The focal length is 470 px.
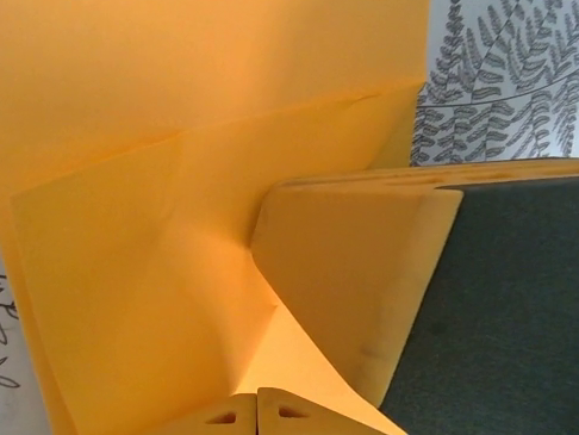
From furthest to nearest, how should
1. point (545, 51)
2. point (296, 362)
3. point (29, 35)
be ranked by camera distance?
point (545, 51)
point (296, 362)
point (29, 35)

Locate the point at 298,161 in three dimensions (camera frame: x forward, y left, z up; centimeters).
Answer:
(9.9, -0.2, 1.2)

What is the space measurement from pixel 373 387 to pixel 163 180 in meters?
0.048

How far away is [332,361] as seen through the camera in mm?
76

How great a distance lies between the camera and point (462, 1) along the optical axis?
120 millimetres

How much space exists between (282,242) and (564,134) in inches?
5.96

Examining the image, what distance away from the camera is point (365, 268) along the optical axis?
7.2 centimetres

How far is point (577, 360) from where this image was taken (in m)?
0.066

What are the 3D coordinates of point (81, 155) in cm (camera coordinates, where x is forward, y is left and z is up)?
(6.9, 3.1, 0.9)

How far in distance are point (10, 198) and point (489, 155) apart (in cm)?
13.9

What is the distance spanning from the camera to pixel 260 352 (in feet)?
0.359

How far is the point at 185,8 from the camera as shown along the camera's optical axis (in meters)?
0.074

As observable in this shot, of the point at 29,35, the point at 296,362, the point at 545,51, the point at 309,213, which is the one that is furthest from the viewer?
the point at 545,51

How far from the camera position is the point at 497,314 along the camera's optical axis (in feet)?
0.217

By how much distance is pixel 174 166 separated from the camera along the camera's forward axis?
8.0 cm

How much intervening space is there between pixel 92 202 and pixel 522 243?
0.062 metres

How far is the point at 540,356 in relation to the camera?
0.217 ft

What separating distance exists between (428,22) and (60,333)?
4.07 inches

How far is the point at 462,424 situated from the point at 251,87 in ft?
0.214

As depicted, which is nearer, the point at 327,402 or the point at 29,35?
the point at 29,35

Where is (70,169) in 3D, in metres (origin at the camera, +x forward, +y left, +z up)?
(0.068, 0.033, 0.007)

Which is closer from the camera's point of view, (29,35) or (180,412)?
(29,35)

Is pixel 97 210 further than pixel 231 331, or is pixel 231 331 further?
pixel 231 331
